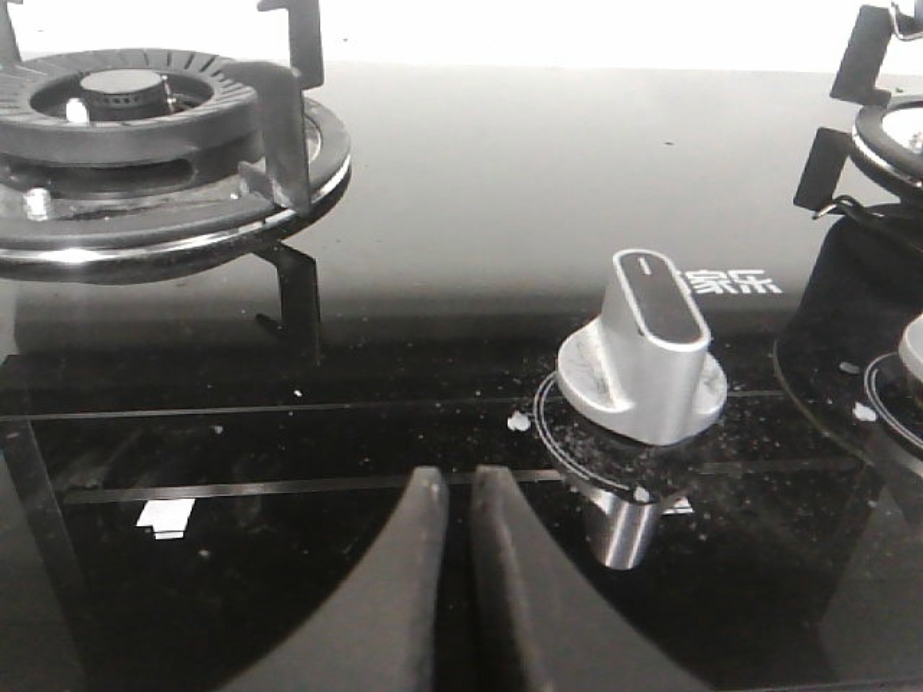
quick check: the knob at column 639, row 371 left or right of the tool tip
right
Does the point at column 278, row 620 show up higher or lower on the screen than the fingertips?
lower
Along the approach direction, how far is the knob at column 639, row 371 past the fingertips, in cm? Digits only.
5.2
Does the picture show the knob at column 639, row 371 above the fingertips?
yes
